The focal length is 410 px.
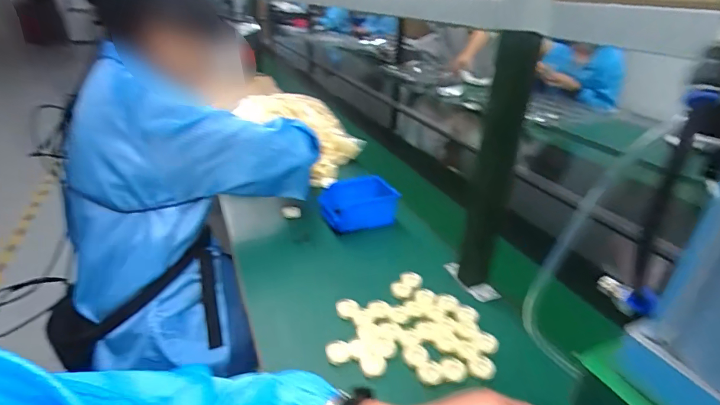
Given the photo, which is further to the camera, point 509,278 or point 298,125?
point 298,125

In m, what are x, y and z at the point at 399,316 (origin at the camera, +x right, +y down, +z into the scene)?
(0.060, 0.172, 0.613)

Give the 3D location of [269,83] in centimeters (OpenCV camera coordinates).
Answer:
(-44.1, -58.3, 199.8)

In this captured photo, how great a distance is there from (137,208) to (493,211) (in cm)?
64.1

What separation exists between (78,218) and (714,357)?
0.852 metres

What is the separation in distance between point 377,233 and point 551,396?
0.408 m

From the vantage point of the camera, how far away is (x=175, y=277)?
0.803m

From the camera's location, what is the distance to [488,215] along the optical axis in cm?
72.9

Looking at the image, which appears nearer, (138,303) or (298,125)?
(138,303)

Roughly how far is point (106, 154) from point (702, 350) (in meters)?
0.792

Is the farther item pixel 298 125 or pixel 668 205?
pixel 298 125

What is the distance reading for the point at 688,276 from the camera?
7.66 inches

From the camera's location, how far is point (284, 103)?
4.040 feet

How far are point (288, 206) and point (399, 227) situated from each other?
0.784 feet

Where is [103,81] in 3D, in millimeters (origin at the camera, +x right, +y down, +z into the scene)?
(-444, -210, 706)

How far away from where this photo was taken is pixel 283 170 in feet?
2.569

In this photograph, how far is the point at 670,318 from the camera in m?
0.205

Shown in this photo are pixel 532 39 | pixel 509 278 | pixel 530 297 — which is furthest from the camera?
pixel 509 278

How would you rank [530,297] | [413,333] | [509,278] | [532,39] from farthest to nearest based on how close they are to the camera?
[509,278]
[413,333]
[532,39]
[530,297]

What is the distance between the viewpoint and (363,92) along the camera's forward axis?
7.390ft

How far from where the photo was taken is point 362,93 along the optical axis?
226.5 cm

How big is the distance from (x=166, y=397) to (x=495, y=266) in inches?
22.07

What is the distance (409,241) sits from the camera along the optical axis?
2.729 ft
